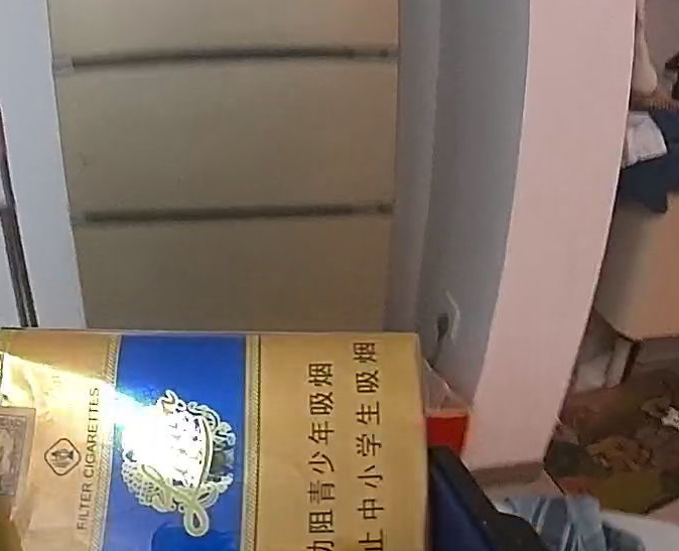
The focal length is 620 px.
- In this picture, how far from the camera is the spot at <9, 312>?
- 151.7 cm.
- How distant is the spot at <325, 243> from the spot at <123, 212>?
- 33.1 cm.
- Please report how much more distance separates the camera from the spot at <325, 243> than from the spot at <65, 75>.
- 18.7 cm.
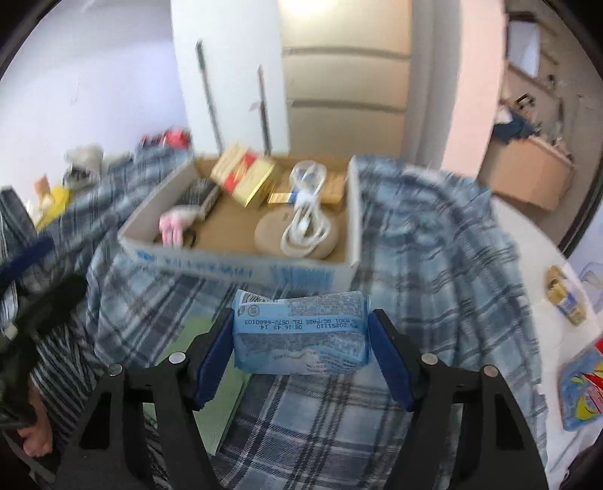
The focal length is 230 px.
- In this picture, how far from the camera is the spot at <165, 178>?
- 35.4 cm.
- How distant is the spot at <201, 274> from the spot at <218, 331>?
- 12.6 cm.
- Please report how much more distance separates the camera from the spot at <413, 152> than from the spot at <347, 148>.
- 40.3 cm.
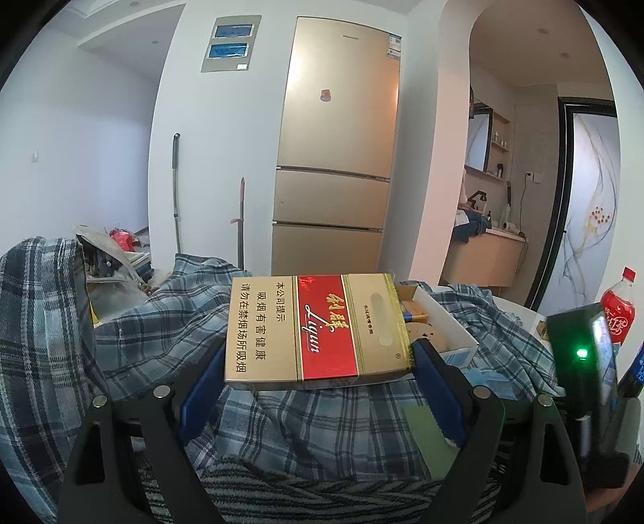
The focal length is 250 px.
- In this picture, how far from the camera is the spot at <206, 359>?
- 8.9 cm.
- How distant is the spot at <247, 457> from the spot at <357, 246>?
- 109.6 cm.
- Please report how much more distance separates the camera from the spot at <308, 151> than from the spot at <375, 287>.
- 85.8 cm.
